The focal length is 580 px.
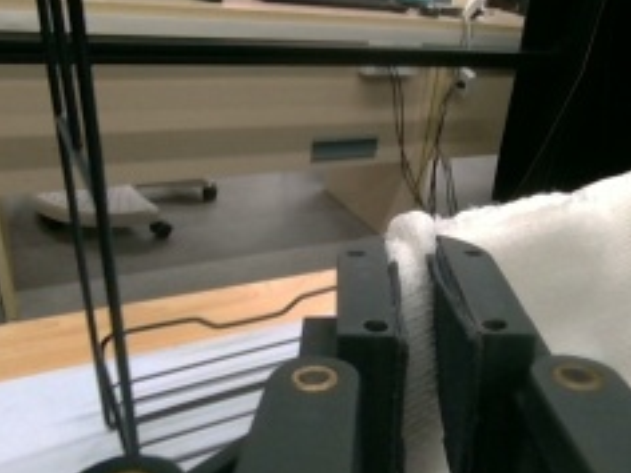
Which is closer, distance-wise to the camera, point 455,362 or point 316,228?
point 455,362

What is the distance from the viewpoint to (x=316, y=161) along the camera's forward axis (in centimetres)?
164.1

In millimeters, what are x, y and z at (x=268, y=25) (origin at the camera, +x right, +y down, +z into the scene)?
(-106, -490, 1371)

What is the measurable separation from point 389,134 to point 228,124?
0.486 meters

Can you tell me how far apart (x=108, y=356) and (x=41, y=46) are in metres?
0.678

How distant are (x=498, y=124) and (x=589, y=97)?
0.408 meters

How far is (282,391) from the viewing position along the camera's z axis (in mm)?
68

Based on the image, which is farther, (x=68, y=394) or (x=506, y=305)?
(x=68, y=394)

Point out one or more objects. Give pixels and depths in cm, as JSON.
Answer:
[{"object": "fabric", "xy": [608, 295], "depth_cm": 12.6}]

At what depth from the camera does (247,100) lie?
1477 mm

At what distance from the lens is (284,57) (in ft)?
3.633

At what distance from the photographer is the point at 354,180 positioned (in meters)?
2.101

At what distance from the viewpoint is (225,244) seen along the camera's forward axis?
73.25 inches

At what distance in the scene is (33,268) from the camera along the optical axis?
1.645m

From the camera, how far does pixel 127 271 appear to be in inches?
65.93

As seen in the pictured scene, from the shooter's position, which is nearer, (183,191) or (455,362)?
(455,362)

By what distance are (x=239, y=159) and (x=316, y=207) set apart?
0.687 m

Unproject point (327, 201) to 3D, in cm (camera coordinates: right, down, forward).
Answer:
(4.9, -13.1, 222.7)
